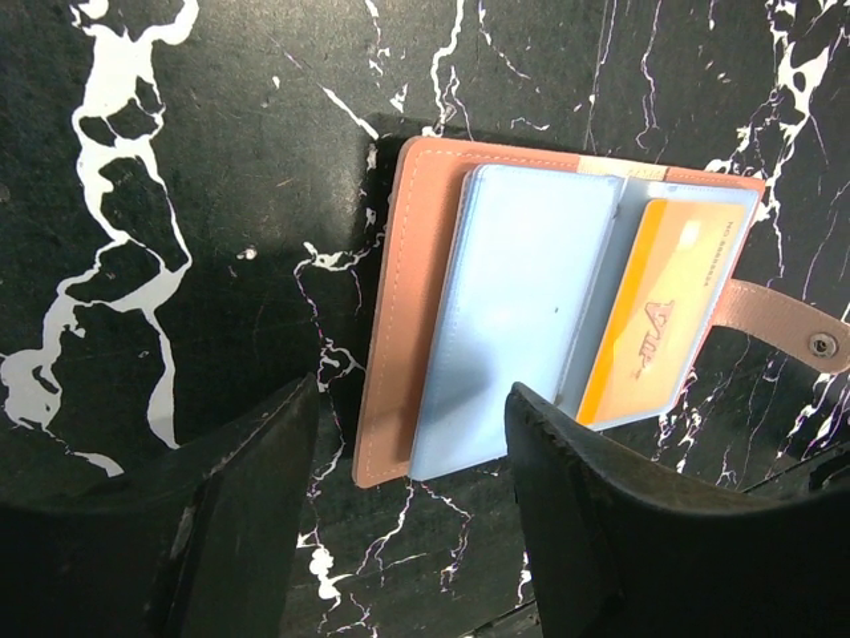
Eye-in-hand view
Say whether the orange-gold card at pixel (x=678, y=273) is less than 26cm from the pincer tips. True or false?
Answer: true
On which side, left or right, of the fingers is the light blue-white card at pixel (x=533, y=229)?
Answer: right
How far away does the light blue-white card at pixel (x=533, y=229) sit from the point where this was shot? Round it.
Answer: 14cm
